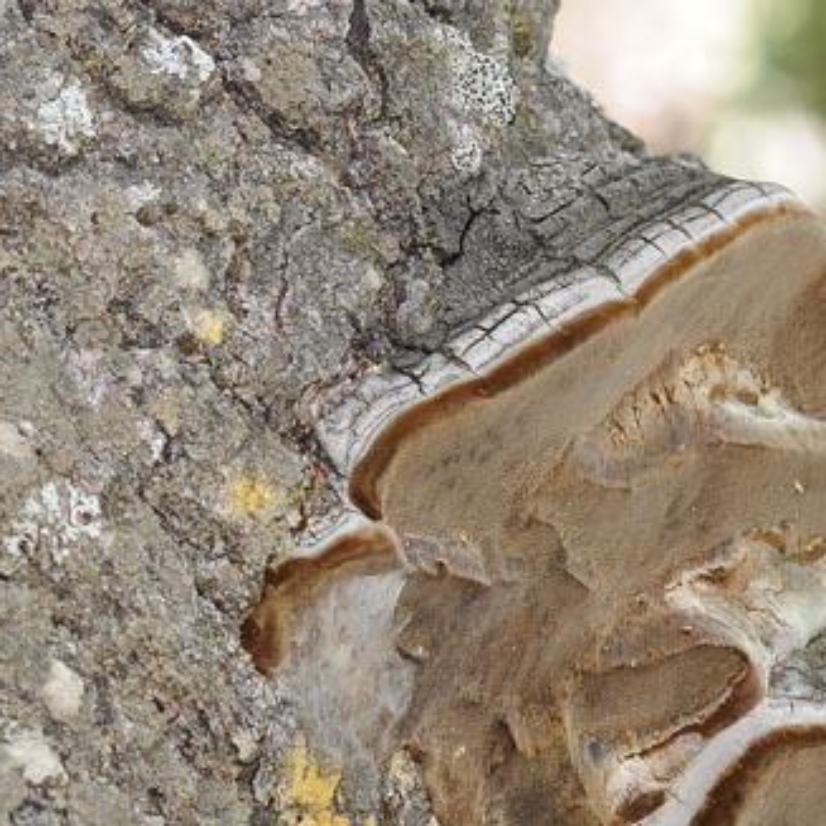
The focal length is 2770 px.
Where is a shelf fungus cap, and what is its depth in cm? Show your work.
Location: (602, 511)
Edges: (425, 779), (809, 213)
Apparent size = √((809 - 425)² + (779 - 213)²) = 684 px
Physical size ≈ 12.0 cm
Distance from the camera = focal length × physical size / apparent size = 2770 × 12.0 / 684 = 48.6 cm
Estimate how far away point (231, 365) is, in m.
0.464
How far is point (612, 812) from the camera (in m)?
0.490
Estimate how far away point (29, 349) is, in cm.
44.7
